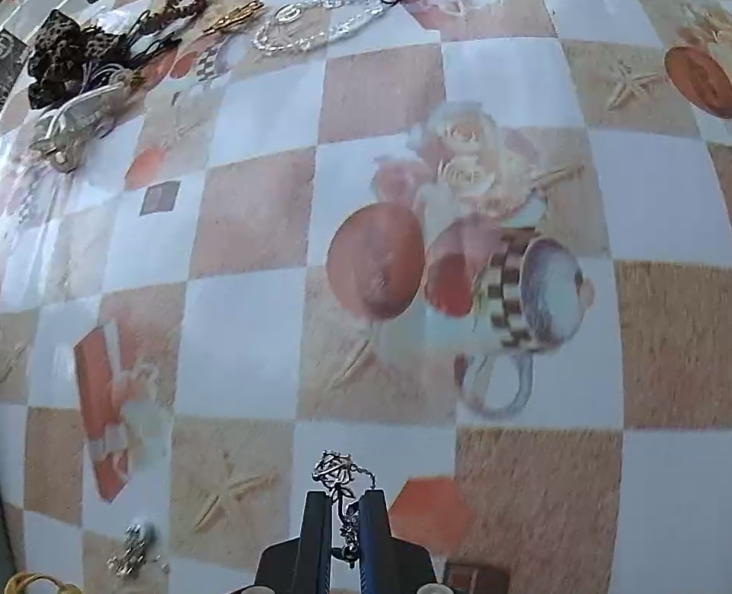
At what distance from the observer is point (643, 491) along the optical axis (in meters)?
0.138

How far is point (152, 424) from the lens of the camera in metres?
0.200

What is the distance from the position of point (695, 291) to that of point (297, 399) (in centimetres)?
17.1

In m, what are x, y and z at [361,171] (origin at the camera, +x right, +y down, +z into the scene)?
(-0.002, -0.059, 0.211)

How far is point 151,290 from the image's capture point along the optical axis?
224 millimetres

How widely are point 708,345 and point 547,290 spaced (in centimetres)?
7.1

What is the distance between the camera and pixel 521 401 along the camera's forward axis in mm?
161

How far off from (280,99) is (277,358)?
0.146 metres

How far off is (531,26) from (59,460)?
358mm

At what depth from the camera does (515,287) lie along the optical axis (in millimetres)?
175

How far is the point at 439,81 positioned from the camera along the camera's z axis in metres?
0.218

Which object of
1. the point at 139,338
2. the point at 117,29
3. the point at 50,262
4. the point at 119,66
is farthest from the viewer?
the point at 117,29

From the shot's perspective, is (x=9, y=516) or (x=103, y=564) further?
(x=9, y=516)

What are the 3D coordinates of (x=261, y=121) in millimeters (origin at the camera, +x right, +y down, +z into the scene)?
(-55, -98, 240)

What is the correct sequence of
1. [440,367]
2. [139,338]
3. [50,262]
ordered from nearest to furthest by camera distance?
[440,367] → [139,338] → [50,262]

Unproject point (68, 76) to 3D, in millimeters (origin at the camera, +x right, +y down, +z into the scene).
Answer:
(-237, -198, 299)

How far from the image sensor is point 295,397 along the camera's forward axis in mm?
185

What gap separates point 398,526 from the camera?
15.8 centimetres

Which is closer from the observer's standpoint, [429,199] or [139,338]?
[429,199]

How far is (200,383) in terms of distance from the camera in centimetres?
19.9

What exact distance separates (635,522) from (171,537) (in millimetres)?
198

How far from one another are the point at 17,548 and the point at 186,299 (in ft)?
0.671

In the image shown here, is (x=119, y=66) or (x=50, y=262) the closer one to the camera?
(x=50, y=262)
